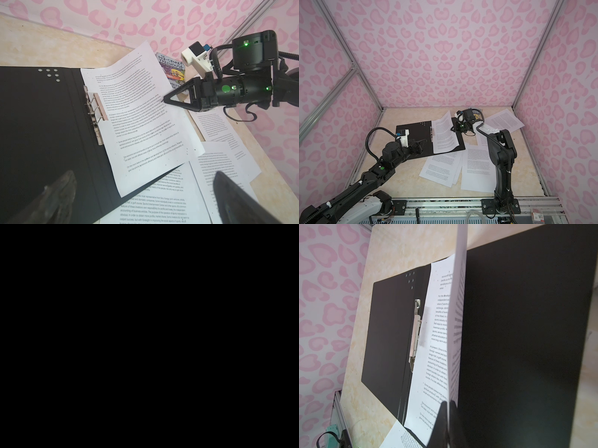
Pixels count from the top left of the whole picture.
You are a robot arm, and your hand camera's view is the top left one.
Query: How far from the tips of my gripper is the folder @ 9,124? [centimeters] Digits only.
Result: 26.0
